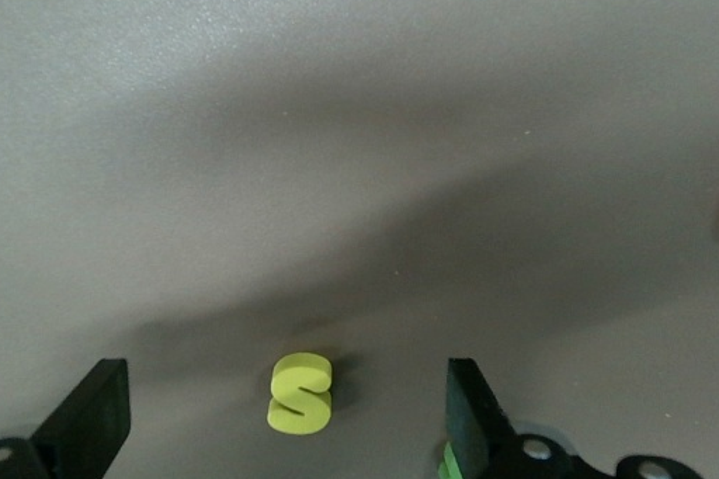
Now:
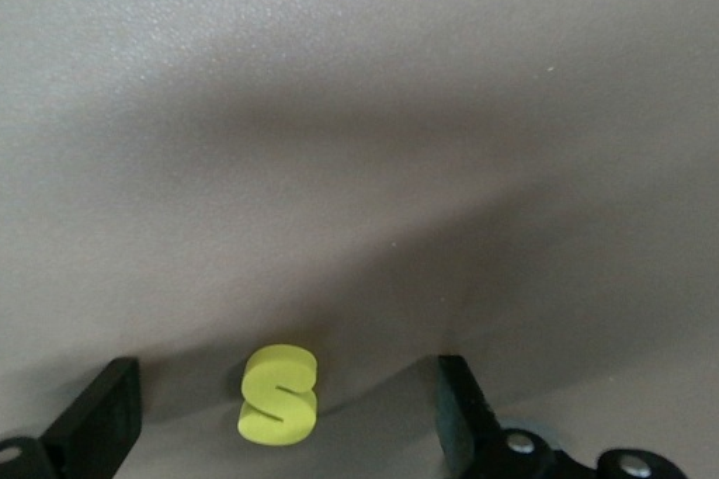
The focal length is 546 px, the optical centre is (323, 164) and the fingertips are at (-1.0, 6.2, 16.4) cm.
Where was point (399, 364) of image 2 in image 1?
[406, 363]
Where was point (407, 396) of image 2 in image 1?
[414, 394]
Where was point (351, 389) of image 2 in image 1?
[361, 389]
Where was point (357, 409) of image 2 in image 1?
[368, 404]
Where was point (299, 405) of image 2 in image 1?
[318, 403]
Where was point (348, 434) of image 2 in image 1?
[358, 426]
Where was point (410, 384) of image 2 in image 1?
[417, 382]
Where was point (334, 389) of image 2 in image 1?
[347, 389]
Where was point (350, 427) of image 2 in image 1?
[359, 420]
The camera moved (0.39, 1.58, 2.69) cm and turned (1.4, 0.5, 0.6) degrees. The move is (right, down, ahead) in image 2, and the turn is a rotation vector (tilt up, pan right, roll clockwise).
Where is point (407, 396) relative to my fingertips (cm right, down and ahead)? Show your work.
Match in image 1: (414, 394)
Lens distortion: small, but the point shifts too little to triangulate reliably
Depth ≈ 14.7 cm
Right of the camera = (x - centre x) × depth / focal length = (407 - 323) × 14.7 / 546 = 2.3 cm
Down from the camera = (y - centre y) × depth / focal length = (396 - 164) × 14.7 / 546 = 6.2 cm
From the fingertips = (right, down, depth) - fingertips = (2.3, 6.2, 14.7) - (-1.0, 6.2, 16.4) = (3.3, 0.0, -1.7) cm
Would the fingertips close on that exact spot? maybe
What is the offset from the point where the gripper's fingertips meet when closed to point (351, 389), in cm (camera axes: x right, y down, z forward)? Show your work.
Match in image 1: (361, 389)
Lens distortion: small
With the camera's turn undone = (361, 389) rotated by (-1.4, -0.5, -0.6) degrees = (359, 404)
Disparity in y = 404 - 389 = 15 px
Pixels from centre = 404 - 164 = 240 px
Depth = (focal length × move down - pixels from centre × move ahead) / disparity = (546 × 1.58 - 240 × 2.69) / 15 = (862.68 - 645.6) / 15 = 217.08 / 15 = 14.5 cm
Right of the camera = (x - centre x) × depth / focal length = (351 - 323) × 14.5 / 546 = 0.7 cm
Down from the camera = (y - centre y) × depth / focal length = (389 - 164) × 14.5 / 546 = 6.0 cm
From the fingertips = (right, down, depth) - fingertips = (0.7, 6.0, 14.5) - (-1.0, 6.2, 16.4) = (1.7, -0.2, -1.9) cm
Would the fingertips close on that exact spot? yes
